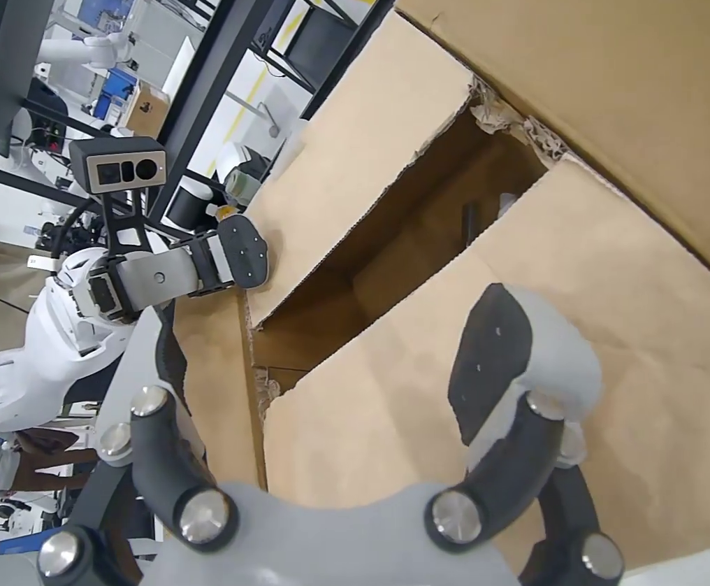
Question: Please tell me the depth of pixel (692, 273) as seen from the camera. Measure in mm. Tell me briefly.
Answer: I'd estimate 98 millimetres.

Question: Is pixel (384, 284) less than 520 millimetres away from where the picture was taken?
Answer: Yes

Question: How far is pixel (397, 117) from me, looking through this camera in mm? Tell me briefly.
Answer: 193 millimetres from the camera.

